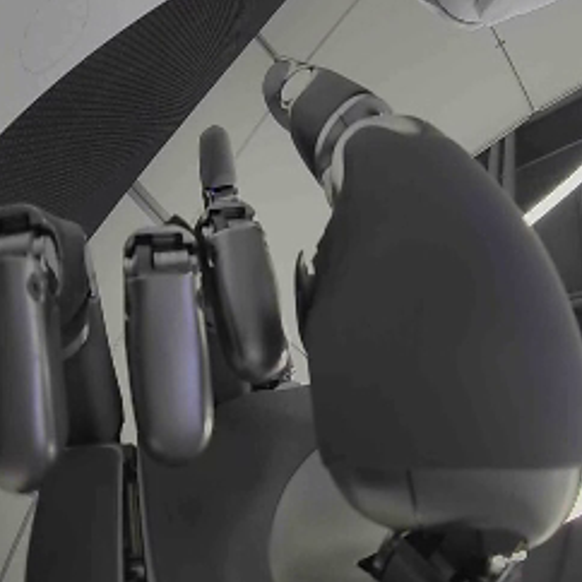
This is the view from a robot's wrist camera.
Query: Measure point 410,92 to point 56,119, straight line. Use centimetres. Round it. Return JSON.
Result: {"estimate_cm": 142}
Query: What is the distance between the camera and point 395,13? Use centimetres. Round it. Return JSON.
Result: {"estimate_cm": 115}
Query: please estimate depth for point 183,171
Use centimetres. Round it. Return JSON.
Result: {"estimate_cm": 121}
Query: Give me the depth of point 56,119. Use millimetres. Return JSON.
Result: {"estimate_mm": 265}
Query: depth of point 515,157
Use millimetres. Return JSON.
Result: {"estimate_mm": 2309}
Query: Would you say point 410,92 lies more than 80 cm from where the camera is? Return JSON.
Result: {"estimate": true}
